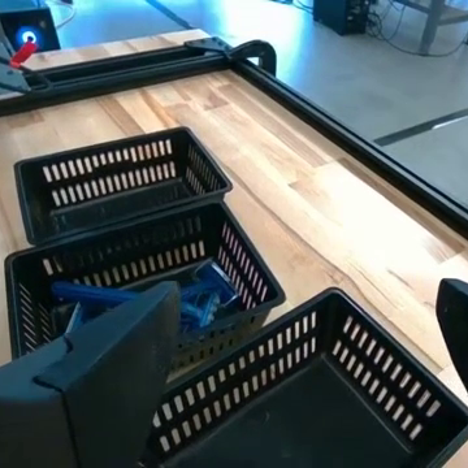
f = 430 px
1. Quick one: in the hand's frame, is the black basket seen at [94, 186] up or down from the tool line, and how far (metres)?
0.044 m down.
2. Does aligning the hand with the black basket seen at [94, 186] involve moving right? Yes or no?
No.
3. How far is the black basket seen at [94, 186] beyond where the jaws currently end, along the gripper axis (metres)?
Around 0.289 m.
